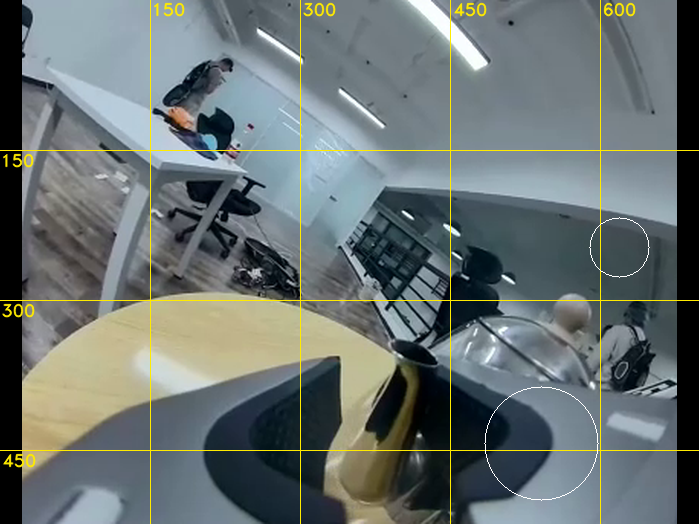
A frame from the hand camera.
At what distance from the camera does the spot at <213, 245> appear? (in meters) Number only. 1.96
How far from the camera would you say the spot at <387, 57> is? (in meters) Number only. 3.33
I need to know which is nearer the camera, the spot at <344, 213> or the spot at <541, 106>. spot at <541, 106>
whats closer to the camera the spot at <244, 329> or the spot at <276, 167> spot at <244, 329>
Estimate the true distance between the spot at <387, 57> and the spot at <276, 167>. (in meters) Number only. 3.44
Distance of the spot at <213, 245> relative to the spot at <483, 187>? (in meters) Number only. 3.24
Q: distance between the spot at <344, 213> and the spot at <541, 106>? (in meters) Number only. 4.86
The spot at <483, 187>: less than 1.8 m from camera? no
